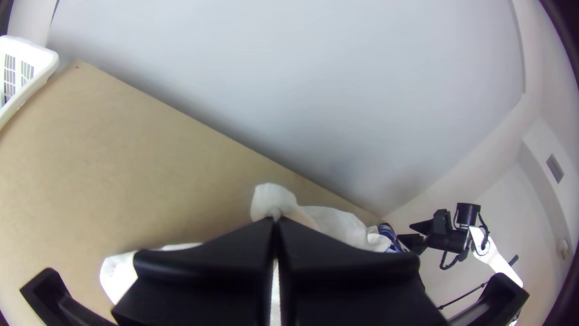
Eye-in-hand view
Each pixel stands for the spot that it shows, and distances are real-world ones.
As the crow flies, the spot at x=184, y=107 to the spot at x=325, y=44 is 423 millimetres.
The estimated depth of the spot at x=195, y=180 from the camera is 307 millimetres.
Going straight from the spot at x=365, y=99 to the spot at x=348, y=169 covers 310 millimetres.
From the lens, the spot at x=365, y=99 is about 554 millimetres away.
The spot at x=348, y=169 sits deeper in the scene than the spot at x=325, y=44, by 342 millimetres.
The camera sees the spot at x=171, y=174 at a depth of 283 millimetres.
